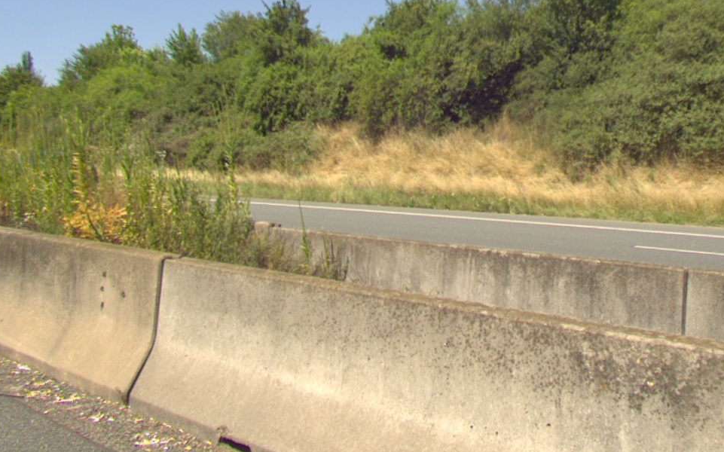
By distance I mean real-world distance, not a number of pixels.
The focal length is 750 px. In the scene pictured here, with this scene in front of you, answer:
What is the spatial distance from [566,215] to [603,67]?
31.0 ft

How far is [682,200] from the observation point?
20147 millimetres

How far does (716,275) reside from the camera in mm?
9971

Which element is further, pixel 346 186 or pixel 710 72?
pixel 346 186

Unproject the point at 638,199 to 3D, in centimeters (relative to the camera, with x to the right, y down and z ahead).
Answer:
(795, -71, 2109)

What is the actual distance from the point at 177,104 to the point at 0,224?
144 ft

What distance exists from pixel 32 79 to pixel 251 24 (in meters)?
31.2

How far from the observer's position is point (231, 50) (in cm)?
5296

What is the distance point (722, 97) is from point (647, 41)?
469 cm

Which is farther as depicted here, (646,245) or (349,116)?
(349,116)

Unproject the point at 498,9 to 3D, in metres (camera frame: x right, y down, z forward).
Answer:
(6.33, -9.71, 33.62)

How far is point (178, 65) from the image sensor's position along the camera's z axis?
54.5 metres

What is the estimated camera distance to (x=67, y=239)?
230 inches

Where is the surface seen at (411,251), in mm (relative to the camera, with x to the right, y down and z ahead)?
(841, 399, 12518)

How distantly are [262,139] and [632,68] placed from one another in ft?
69.9

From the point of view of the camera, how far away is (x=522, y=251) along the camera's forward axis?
1278cm

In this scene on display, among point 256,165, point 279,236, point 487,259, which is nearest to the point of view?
point 279,236

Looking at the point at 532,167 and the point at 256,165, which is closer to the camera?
the point at 532,167

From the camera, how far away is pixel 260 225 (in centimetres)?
716

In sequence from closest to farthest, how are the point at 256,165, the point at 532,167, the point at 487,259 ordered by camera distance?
the point at 487,259 → the point at 532,167 → the point at 256,165

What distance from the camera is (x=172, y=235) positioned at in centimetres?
583

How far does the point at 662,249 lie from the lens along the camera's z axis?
13426 mm

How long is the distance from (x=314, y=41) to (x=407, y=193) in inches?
788
